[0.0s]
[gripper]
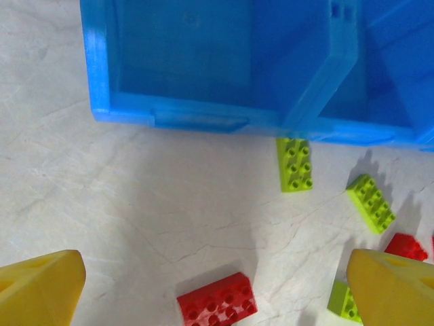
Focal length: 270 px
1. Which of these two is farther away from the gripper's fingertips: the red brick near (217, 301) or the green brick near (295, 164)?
the green brick
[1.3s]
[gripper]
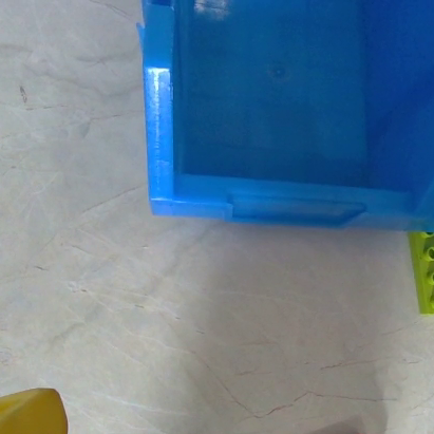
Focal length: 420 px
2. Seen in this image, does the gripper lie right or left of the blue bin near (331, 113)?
left
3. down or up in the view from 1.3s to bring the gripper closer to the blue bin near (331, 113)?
up
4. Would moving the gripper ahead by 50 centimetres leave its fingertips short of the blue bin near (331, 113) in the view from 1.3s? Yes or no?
no
